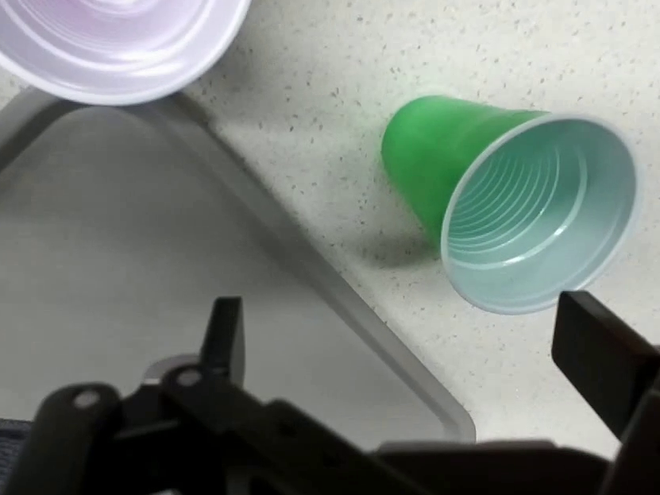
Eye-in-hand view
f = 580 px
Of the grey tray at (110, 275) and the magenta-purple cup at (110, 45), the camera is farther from the grey tray.
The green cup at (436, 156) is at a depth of 268mm.
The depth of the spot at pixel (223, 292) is 359mm.
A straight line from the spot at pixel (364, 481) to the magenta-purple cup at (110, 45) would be 203mm long.
